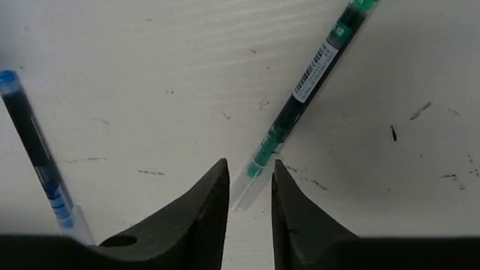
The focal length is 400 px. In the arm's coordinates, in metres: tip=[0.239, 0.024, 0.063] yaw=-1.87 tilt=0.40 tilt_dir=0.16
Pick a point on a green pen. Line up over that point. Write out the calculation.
Green pen: at (245, 189)
Spot straight below the gripper: (274, 103)
Offset right in the image ≈ -0.016 m
Offset up in the image ≈ -0.058 m
Image right, in the arm's axes = (cos(yaw), sin(yaw)) = (cos(-1.87), sin(-1.87)) = (-0.295, -0.956)
Image up, in the arm's axes = (-sin(yaw), cos(yaw)) = (0.956, -0.295)
Move = offset right * image right + offset up * image up = -0.016 * (-0.295, -0.956) + (-0.058) * (0.956, -0.295) = (-0.051, 0.032) m
New position = tip + move = (0.239, 0.024) + (-0.051, 0.032) = (0.188, 0.056) m
Length of the move = sqrt((-0.051)^2 + 0.032^2) = 0.060 m
Lined up before the move (within 0.02 m)? 0.060 >= 0.02, so no
